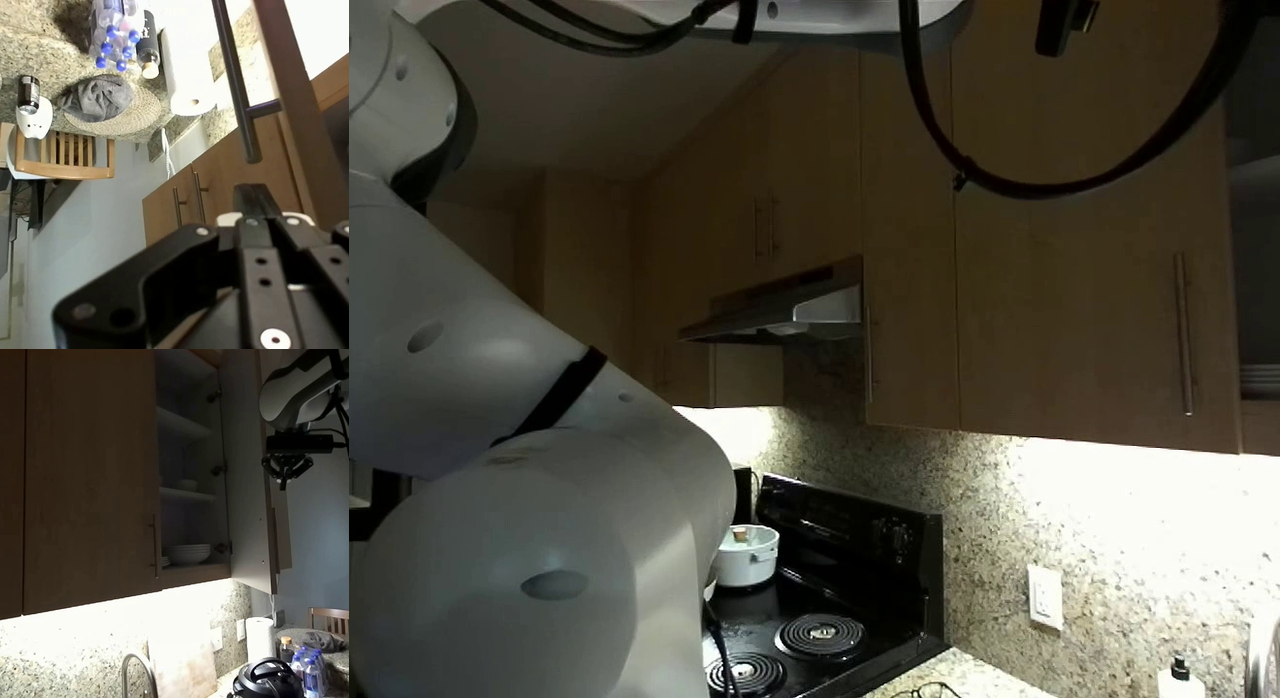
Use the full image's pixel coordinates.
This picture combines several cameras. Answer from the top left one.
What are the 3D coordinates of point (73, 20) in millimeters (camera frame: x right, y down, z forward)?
(-305, -465, 1093)

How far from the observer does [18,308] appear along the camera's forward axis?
3714 mm

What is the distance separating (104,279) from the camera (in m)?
0.098

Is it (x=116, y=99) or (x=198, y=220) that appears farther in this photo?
(x=116, y=99)

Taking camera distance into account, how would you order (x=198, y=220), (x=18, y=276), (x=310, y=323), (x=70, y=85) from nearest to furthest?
(x=310, y=323) → (x=198, y=220) → (x=70, y=85) → (x=18, y=276)

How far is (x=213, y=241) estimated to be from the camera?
0.117m

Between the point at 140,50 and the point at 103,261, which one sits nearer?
the point at 140,50

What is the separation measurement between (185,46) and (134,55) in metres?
0.168

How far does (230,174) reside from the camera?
71.4cm

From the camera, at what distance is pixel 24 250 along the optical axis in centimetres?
396.0

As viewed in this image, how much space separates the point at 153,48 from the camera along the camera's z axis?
1.064 meters

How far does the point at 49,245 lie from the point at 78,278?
955 mm

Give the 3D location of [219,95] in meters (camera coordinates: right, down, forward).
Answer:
(0.158, -0.277, 1.244)

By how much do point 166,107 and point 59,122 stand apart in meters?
0.433

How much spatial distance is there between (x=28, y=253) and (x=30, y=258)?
6.4 centimetres

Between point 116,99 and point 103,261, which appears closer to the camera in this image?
point 116,99

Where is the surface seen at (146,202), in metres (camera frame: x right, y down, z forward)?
(-0.082, 0.082, 1.037)

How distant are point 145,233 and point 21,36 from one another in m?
0.663

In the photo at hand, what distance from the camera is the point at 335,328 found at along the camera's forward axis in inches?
3.19

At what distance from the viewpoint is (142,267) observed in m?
0.102

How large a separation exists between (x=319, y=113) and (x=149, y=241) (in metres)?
0.852

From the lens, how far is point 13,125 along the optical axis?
186.3 centimetres

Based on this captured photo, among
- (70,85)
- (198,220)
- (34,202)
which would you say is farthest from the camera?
(34,202)
